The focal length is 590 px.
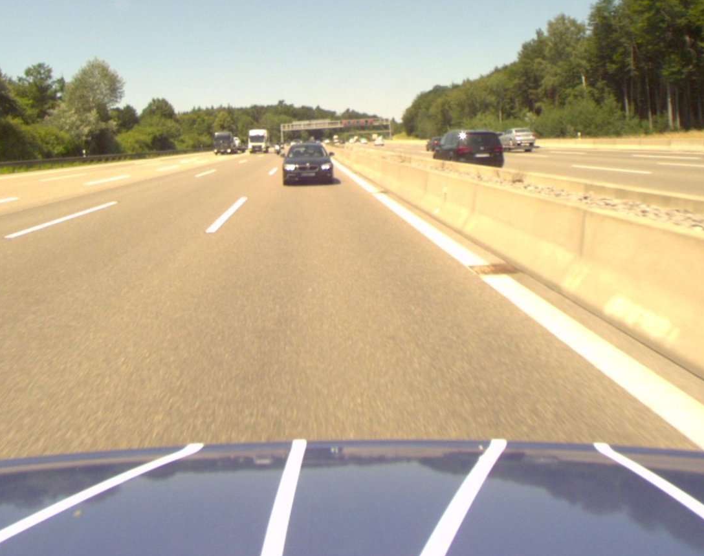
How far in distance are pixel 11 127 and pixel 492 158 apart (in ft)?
140

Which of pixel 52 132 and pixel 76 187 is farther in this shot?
pixel 52 132

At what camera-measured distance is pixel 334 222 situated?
1178 centimetres

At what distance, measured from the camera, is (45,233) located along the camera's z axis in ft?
36.0

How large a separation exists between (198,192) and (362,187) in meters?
5.50

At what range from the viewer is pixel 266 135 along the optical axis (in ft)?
252

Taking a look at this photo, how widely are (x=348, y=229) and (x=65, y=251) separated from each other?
4.83 m

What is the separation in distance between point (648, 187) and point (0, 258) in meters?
15.8

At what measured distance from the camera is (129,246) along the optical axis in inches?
376

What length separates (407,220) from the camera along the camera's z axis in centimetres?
1185

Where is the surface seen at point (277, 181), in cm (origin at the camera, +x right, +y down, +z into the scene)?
(-313, -391, 2312)

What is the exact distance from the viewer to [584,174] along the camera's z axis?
21.8 m

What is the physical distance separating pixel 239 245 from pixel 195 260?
1.22 metres

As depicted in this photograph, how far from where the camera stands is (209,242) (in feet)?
32.0

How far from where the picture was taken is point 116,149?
67747mm

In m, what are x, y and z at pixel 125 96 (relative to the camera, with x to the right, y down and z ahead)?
(-26.39, -20.74, 63.04)

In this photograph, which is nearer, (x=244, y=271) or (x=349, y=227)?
(x=244, y=271)

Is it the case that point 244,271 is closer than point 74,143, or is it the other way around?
point 244,271

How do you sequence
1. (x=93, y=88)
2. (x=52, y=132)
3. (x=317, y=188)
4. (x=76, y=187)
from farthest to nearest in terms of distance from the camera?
1. (x=93, y=88)
2. (x=52, y=132)
3. (x=76, y=187)
4. (x=317, y=188)

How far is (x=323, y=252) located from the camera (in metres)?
8.82

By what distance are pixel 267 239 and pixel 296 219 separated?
249 centimetres

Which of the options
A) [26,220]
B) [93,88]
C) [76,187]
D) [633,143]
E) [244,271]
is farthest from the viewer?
[93,88]

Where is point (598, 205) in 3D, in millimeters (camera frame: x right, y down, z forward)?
(2999, -958, 7597)
